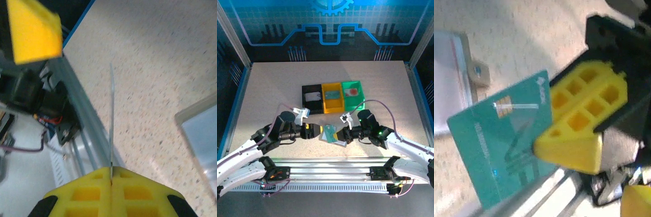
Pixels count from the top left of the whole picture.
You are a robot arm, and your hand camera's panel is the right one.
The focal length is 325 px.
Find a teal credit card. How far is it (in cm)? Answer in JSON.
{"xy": [502, 151], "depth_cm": 17.3}
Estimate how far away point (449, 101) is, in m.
0.306
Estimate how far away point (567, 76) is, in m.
0.198
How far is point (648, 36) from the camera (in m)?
0.199
